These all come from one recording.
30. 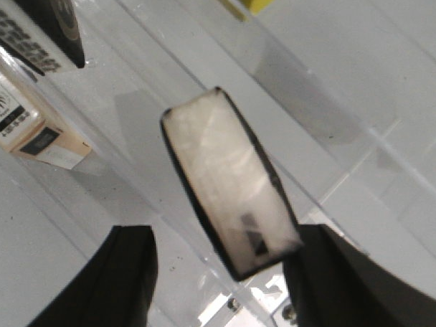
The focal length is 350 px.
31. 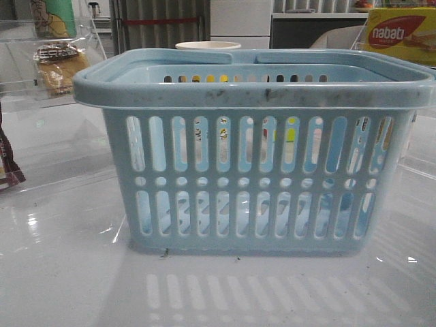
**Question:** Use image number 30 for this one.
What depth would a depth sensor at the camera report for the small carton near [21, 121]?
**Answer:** I'd say 16.3 cm.

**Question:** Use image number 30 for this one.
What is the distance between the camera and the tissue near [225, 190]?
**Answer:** Around 10.6 cm.

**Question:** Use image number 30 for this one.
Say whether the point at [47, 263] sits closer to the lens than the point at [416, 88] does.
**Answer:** yes

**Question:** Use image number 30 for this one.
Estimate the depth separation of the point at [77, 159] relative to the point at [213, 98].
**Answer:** 12.9 cm behind.

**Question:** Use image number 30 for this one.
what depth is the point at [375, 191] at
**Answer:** 26.8 cm, roughly.

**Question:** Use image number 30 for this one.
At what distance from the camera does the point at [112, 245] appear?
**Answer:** Estimated at 10.2 cm.

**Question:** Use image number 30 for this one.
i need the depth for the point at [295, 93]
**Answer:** Somewhere near 27.1 cm.

